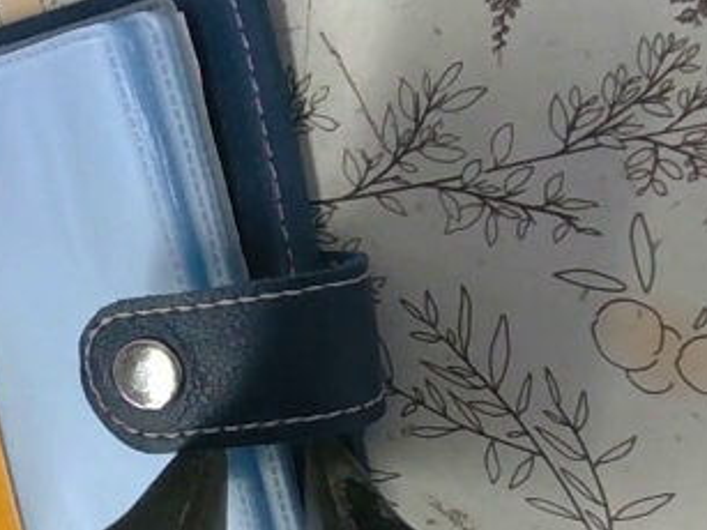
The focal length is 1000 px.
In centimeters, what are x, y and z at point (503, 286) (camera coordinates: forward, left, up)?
(13.5, -2.0, -0.3)

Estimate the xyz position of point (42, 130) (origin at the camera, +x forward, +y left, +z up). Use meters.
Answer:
(0.145, 0.046, 0.020)

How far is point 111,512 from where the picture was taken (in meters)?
0.161

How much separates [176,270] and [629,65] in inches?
2.58

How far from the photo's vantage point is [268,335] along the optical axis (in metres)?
0.125

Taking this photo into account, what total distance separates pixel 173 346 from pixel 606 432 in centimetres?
5.8

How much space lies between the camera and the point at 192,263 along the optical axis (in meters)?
0.140

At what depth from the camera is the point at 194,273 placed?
14.1 centimetres

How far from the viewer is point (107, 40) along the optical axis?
0.443 feet

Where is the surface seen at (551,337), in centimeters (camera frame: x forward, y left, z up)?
(13.4, -2.6, -1.0)

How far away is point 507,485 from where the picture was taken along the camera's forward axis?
142 mm

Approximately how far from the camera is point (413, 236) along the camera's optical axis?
0.455 feet

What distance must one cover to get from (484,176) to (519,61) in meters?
0.015

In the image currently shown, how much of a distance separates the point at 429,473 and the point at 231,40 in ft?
0.222

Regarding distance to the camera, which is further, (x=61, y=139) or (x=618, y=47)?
(x=61, y=139)

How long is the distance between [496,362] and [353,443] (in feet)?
0.086

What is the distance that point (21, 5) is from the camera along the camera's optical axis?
0.158 metres

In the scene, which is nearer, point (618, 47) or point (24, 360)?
point (618, 47)

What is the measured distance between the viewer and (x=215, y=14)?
0.136 meters
